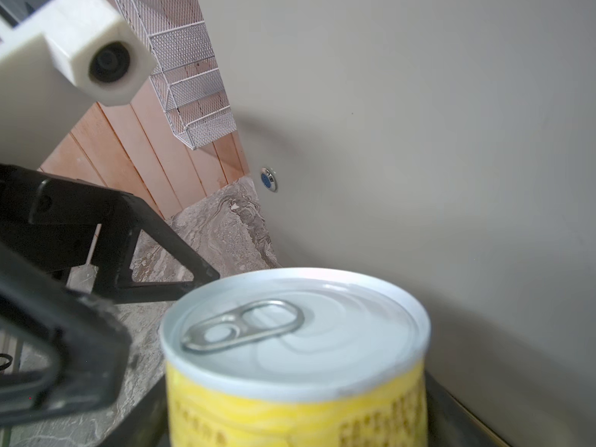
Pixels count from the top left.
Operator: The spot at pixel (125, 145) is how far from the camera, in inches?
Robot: 21.1 inches.
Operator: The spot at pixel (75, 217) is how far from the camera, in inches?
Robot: 5.1 inches.
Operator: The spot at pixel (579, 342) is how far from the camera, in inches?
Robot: 4.5 inches.
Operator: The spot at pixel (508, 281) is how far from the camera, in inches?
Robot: 5.0 inches.
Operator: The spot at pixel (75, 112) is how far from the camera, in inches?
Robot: 4.5 inches.
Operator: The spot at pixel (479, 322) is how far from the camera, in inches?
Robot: 6.0 inches.
